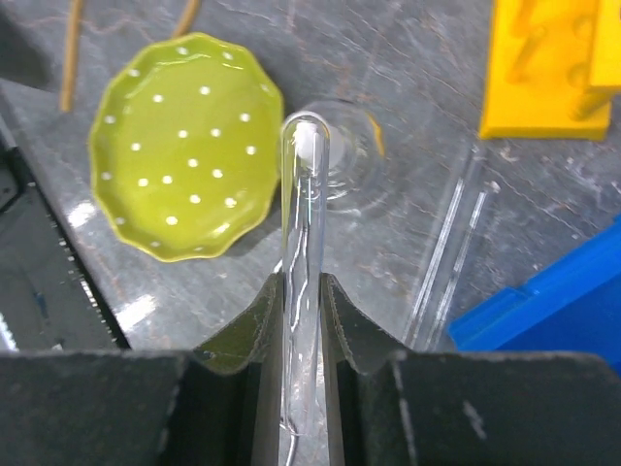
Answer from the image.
How far off is the surface at column 348, row 429 from whoever took this picture (inches)?

2.3in

Is the camera closer to the surface at column 356, row 274 than to the surface at column 24, row 316? Return a boolean.

true

Which of these two is further from the camera: the surface at column 61, row 235, the surface at column 457, row 332?

the surface at column 61, row 235

Depth reading at the surface at column 276, row 60 (inches)?

12.8in

From the camera, how far is the surface at column 463, row 110 (inches)?

11.1in

